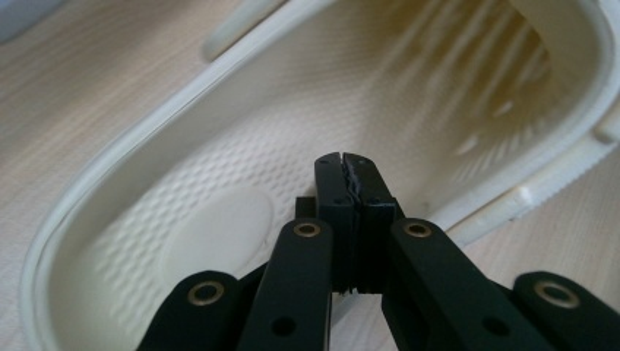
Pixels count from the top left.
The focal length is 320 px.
**distance camera the open footbed at (220, 234)**
11.9 centimetres.

**How much distance lies between the open footbed at (220, 234) and the spot at pixel (369, 94), point to point?**
10.1 centimetres.

**What's the front-to-back distance from the spot at pixel (299, 240) to the spot at pixel (221, 244), relative to the camera?**
4.7 centimetres.

